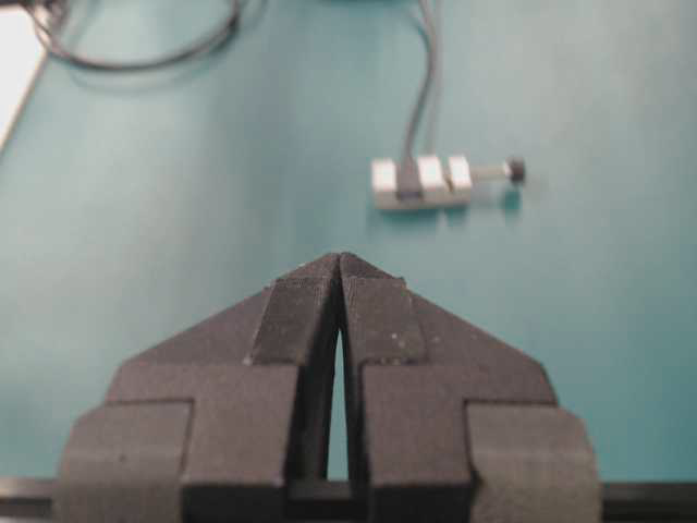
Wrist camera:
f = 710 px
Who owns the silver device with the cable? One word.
Unknown
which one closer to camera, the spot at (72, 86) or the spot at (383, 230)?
spot at (383, 230)
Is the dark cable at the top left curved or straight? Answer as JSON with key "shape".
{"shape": "curved"}
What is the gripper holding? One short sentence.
The gripper isn't holding anything.
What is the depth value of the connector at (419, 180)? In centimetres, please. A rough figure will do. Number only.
45
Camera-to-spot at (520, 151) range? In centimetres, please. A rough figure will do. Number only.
48
